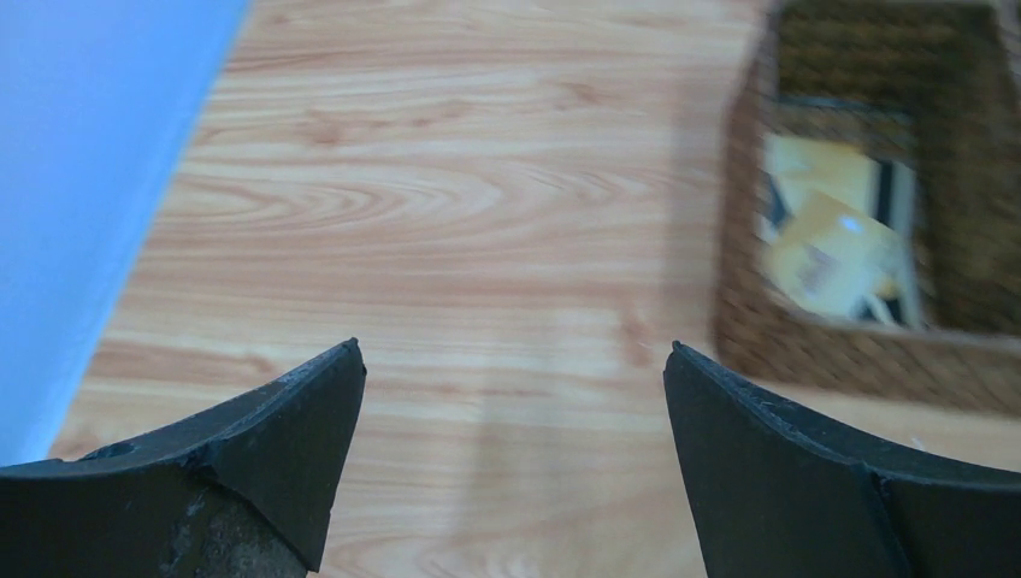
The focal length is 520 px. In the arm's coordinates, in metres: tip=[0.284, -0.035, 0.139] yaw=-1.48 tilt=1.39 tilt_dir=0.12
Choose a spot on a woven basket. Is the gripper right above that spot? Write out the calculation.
Woven basket: pixel (913, 57)
Going straight down, the gripper lands at: (547, 448)
Error right in the picture ≈ 0.213 m
Error up in the picture ≈ 0.199 m
Picture right, in the arm's axes = (cos(yaw), sin(yaw)) = (cos(-1.48), sin(-1.48)) = (0.091, -0.996)
Picture up, in the arm's axes = (-sin(yaw), cos(yaw)) = (0.996, 0.091)
Move = error right × picture right + error up × picture up = 0.213 × (0.091, -0.996) + 0.199 × (0.996, 0.091) = (0.218, -0.194) m
New position = tip + move = (0.284, -0.035) + (0.218, -0.194) = (0.502, -0.229) m
Distance to move = √(0.218² + (-0.194)²) = 0.292 m
Lined up (within 0.02 m)? 0.292 ≥ 0.02, so no
